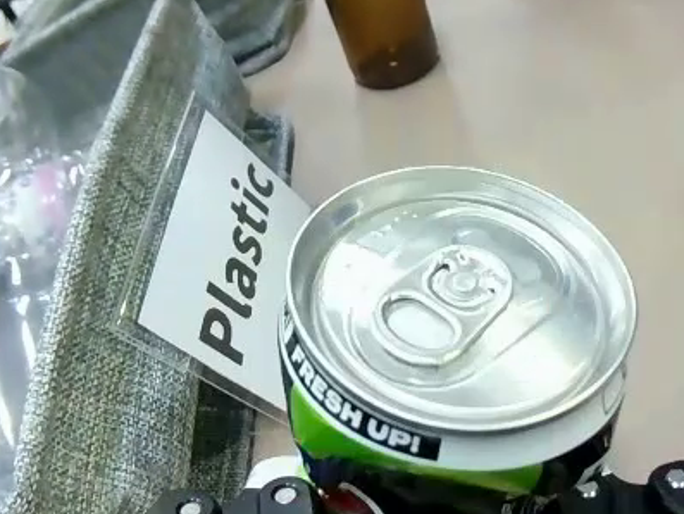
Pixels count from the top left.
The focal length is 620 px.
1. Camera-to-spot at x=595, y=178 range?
266 mm
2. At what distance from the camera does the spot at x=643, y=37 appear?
318 mm
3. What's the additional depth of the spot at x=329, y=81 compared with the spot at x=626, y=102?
92 mm
